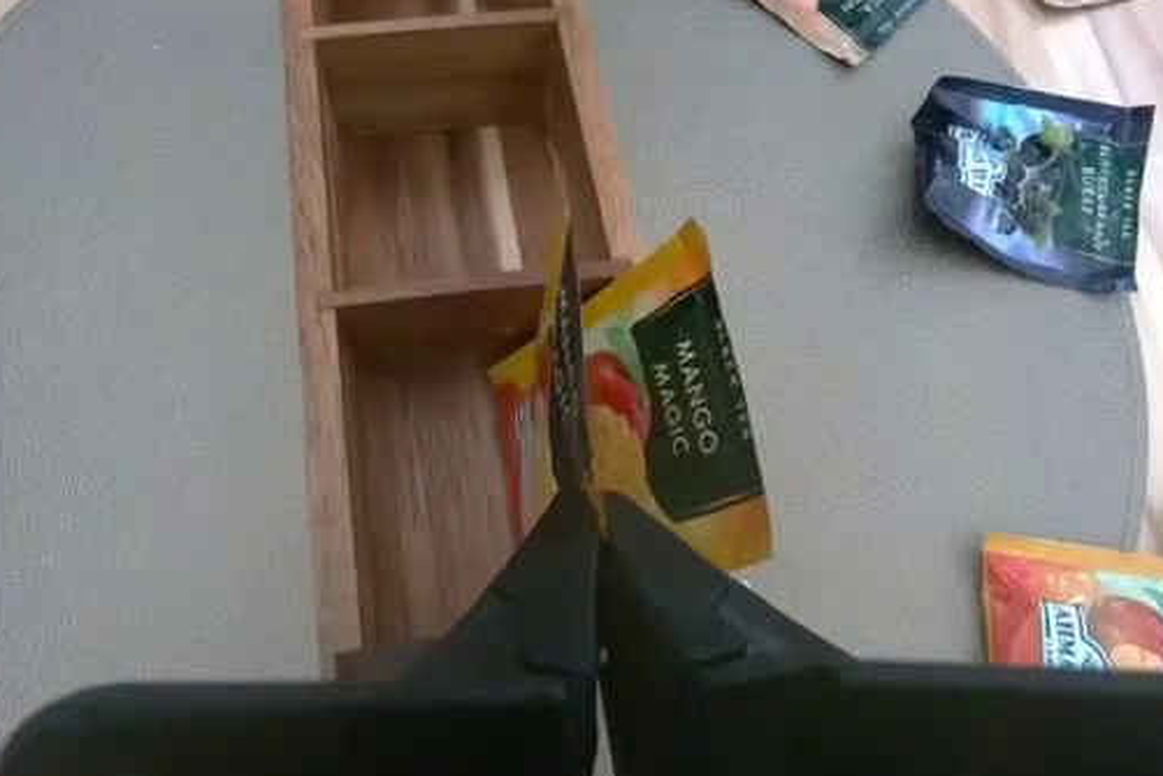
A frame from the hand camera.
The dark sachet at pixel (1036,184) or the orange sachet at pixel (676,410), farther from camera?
the dark sachet
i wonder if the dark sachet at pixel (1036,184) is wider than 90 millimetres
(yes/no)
no
